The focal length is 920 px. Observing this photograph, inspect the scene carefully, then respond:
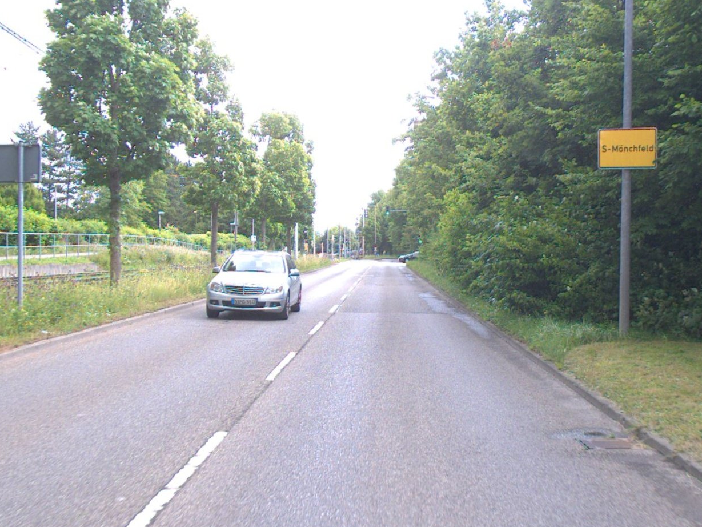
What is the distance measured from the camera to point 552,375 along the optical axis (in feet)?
37.9

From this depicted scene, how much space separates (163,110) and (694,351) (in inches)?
529

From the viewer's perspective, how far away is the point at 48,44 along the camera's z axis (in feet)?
70.6

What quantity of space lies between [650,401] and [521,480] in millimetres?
2990

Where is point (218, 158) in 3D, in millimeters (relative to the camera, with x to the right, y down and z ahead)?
(-5017, -3802, 35316)

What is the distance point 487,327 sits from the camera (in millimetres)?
18972

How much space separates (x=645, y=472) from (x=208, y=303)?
19752mm

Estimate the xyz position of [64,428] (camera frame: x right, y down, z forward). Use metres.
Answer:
(-2.41, 1.33, 7.99)

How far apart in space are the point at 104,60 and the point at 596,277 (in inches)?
470

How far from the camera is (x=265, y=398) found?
9558mm

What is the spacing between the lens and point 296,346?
14853mm

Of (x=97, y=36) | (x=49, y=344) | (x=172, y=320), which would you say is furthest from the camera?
(x=97, y=36)

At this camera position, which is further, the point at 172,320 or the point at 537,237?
the point at 172,320

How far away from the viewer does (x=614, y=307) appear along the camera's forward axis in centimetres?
1570

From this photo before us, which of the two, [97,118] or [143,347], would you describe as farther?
[97,118]

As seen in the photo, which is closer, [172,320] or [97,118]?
[172,320]

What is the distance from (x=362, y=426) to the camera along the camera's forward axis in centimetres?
807

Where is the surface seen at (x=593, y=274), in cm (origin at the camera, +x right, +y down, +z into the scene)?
(418, 18, 1564)

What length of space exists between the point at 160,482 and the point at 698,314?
34.1 feet

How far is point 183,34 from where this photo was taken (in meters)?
23.0

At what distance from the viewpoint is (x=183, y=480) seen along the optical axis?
624 cm

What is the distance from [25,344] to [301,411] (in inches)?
236

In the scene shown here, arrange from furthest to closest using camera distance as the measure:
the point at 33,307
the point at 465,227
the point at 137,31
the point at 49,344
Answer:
the point at 465,227
the point at 137,31
the point at 33,307
the point at 49,344
